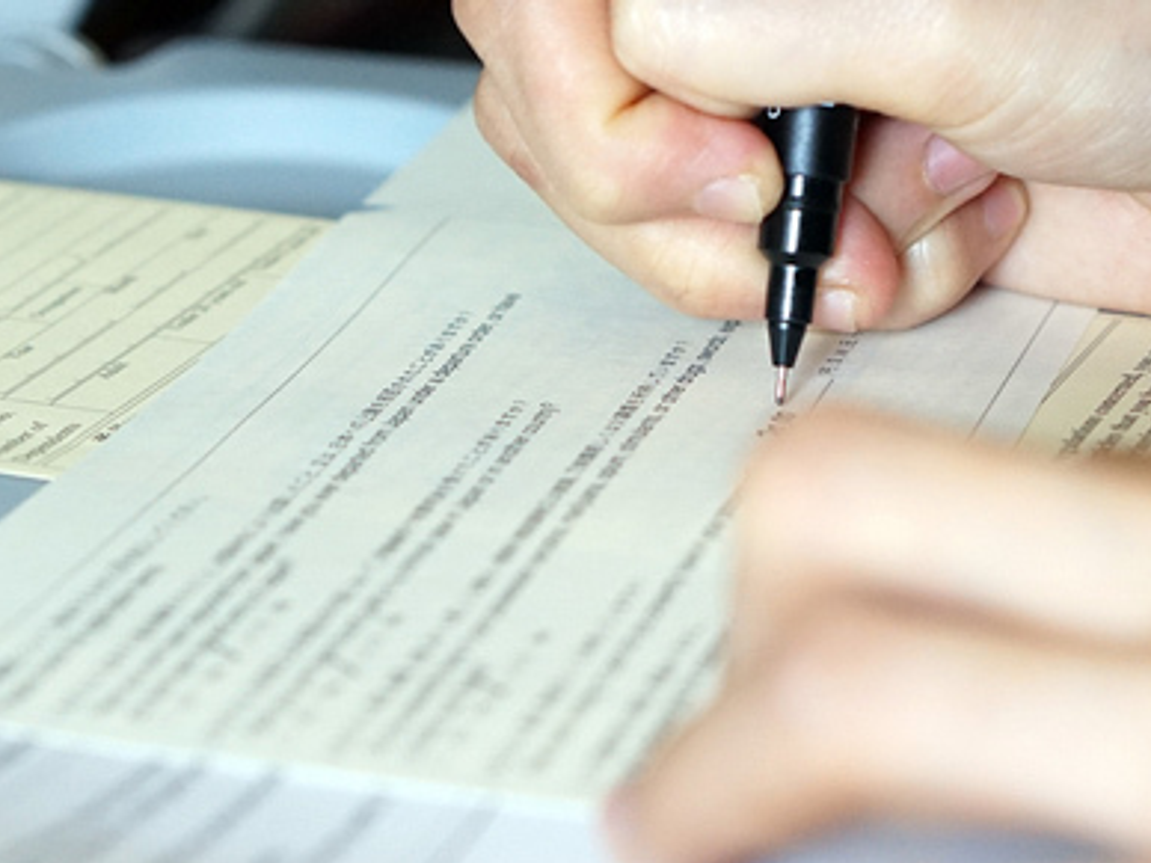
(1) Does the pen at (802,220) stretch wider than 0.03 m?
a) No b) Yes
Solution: a
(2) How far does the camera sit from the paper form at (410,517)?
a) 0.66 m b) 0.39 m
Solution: b
